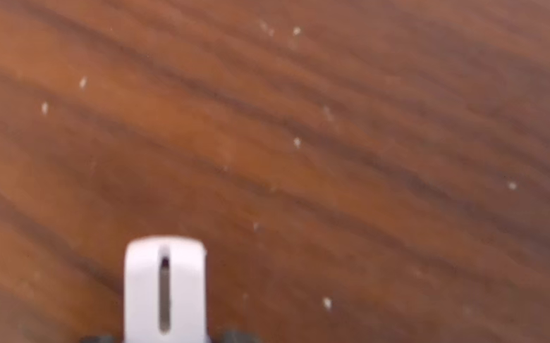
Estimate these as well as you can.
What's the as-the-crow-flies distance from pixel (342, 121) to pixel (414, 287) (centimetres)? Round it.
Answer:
3 centimetres.
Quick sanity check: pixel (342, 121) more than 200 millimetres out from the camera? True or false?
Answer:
False.
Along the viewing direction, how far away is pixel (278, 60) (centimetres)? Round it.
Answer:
11 centimetres.
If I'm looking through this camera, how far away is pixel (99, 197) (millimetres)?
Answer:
99 millimetres.
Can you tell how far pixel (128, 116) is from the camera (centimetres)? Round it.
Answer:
10 centimetres.
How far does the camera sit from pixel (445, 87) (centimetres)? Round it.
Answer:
12 centimetres.
